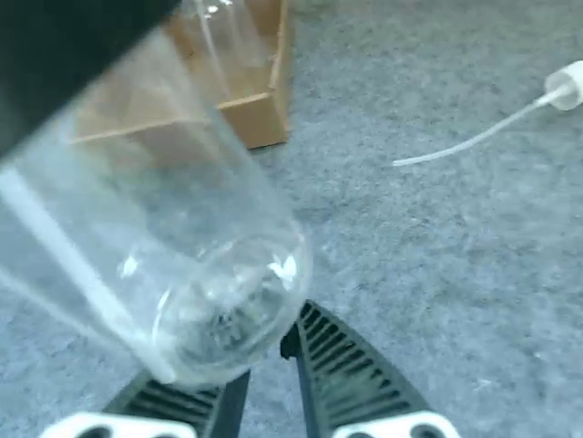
In terms of distance to the camera, which is greater: the spot at pixel column 124, row 420 or the spot at pixel column 400, row 244?
Options: the spot at pixel column 400, row 244 | the spot at pixel column 124, row 420
Answer:
the spot at pixel column 400, row 244
In terms of distance to the camera, which is greater: the spot at pixel column 99, row 342 or the spot at pixel column 435, row 318?
Options: the spot at pixel column 99, row 342 | the spot at pixel column 435, row 318
Answer:
the spot at pixel column 99, row 342
In terms of distance to the camera, which is greater: the spot at pixel column 481, row 154 or the spot at pixel column 270, row 328?
Options: the spot at pixel column 481, row 154 | the spot at pixel column 270, row 328
Answer:
the spot at pixel column 481, row 154
Depth reading at the spot at pixel column 522, row 115?
Options: 0.361 meters | 0.162 meters | 0.242 meters
Answer:
0.242 meters
Straight-line distance, the spot at pixel column 99, row 342 to the spot at pixel column 400, row 244?
Options: 0.294 meters | 0.108 meters | 0.178 meters | 0.065 meters
Answer:
0.178 meters
